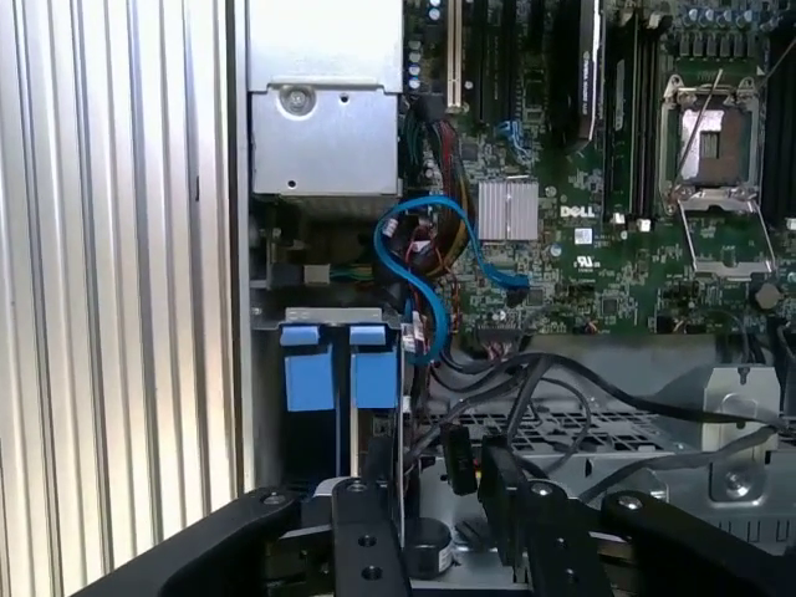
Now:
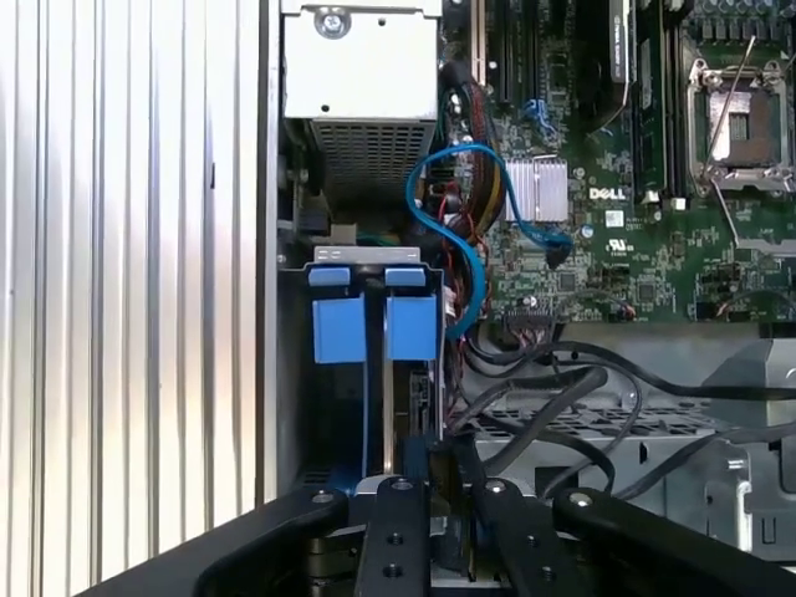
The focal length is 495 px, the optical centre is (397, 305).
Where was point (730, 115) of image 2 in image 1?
[701, 133]
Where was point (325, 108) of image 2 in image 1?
[291, 184]
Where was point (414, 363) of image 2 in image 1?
[376, 409]
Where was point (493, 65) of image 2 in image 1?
[469, 85]
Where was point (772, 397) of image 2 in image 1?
[708, 420]
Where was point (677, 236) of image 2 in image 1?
[642, 254]
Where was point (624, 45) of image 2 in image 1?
[593, 82]
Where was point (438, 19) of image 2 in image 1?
[398, 94]
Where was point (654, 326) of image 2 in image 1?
[616, 337]
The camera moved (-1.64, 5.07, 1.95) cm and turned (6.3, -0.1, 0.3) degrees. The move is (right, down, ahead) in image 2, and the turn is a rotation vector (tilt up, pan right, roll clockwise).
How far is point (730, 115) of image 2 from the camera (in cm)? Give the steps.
Match in image 1: (701, 133)
Lens distortion: small
With the camera's turn undone = (701, 133) rotated by (-6.3, 0.1, -0.3) degrees = (692, 190)
Parallax in y = 190 - 115 = 75 px
Pixels from centre = 190 - 305 = -115 px
Depth = (focal length · move down - pixels from centre · move ahead) / parallax = (495 · 5.07 - (-115) · 1.95) / 75 = (2509.65 - (-224.25)) / 75 = 2733.9 / 75 = 36.5 cm
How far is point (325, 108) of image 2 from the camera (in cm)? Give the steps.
Match in image 1: (291, 184)
Lens distortion: small
With the camera's turn undone = (291, 184) rotated by (-6.3, 0.1, -0.3) degrees = (294, 241)
Parallax in y = 241 - 108 = 133 px
Pixels from centre = 241 - 305 = -64 px
Depth = (focal length · move down - pixels from centre · move ahead) / parallax = (495 · 5.07 - (-64) · 1.95) / 133 = (2509.65 - (-124.8)) / 133 = 2634.45 / 133 = 19.8 cm
